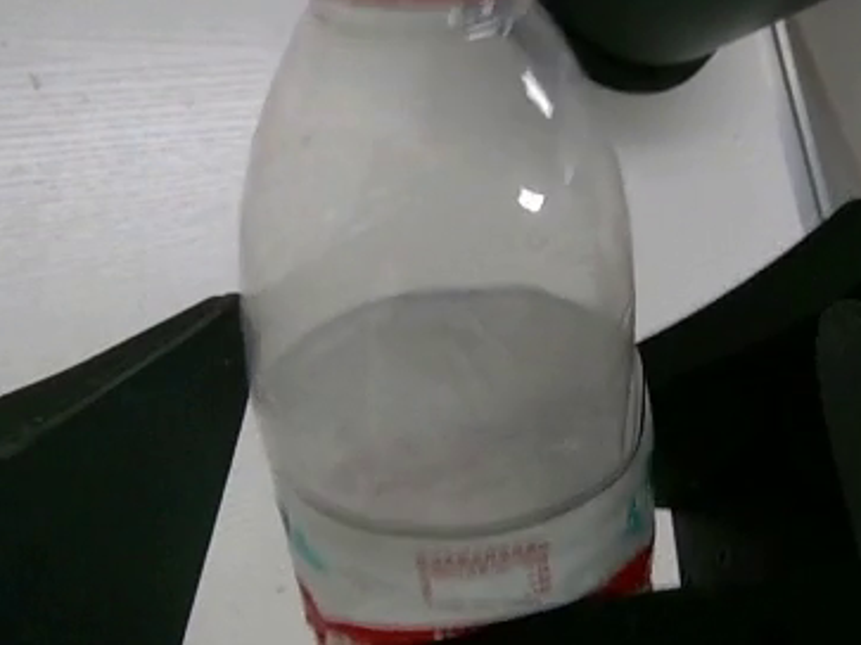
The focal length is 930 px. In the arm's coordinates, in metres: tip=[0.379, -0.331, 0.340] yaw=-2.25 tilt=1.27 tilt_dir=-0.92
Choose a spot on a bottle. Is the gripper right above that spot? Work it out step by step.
Bottle: at (451, 406)
Where the gripper would land: (532, 318)
Error right in the picture: about -0.008 m
Error up in the picture: about -0.014 m
Picture right, in the arm's axes = (cos(yaw), sin(yaw)) = (cos(-2.25), sin(-2.25)) = (-0.628, -0.778)
Picture up, in the arm's axes = (-sin(yaw), cos(yaw)) = (0.778, -0.628)
Move = error right * picture right + error up * picture up = -0.008 * (-0.628, -0.778) + (-0.014) * (0.778, -0.628) = (-0.006, 0.015) m
New position = tip + move = (0.379, -0.331) + (-0.006, 0.015) = (0.373, -0.316) m
Length of the move = sqrt((-0.006)^2 + 0.015^2) = 0.016 m
Lined up (within 0.02 m)? 0.016 < 0.02, so yes
